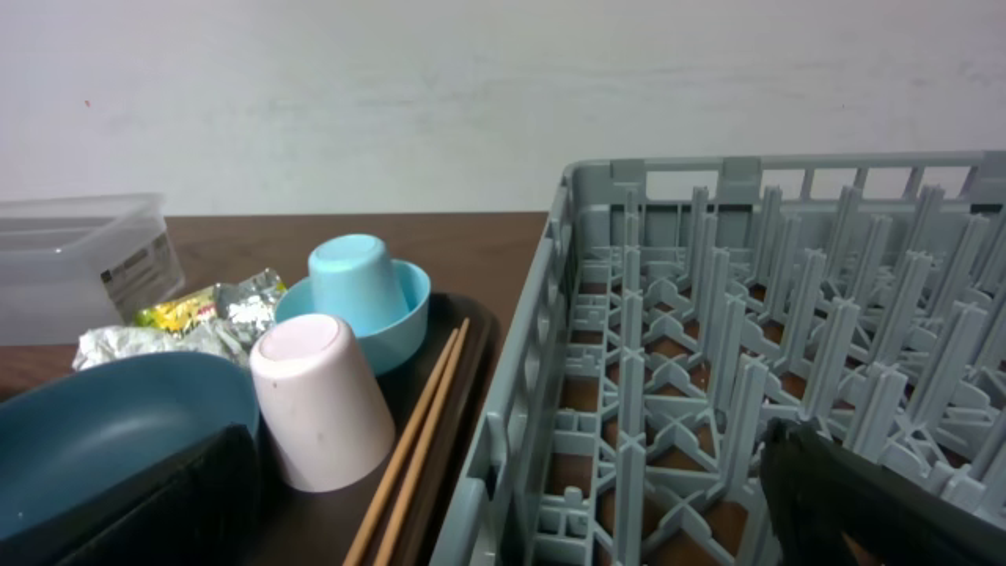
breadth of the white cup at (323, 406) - 6.2 cm
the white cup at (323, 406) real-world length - 9.9 cm
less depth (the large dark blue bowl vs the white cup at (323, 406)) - the white cup
